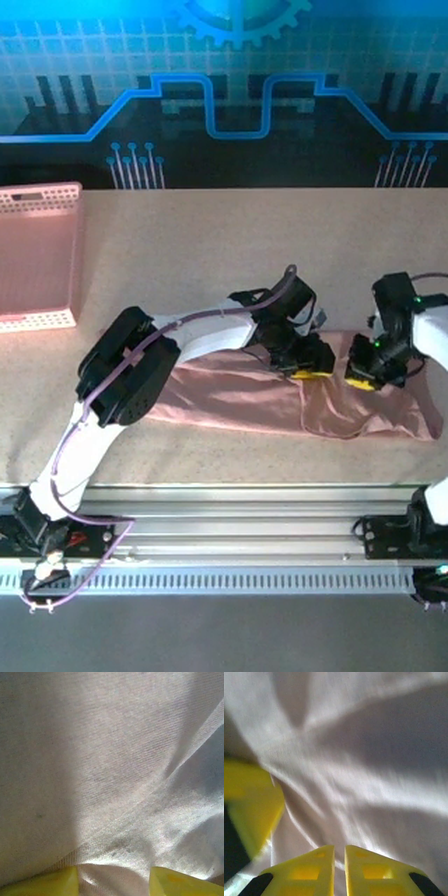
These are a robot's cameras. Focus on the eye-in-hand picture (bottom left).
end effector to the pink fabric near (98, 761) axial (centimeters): 1.3
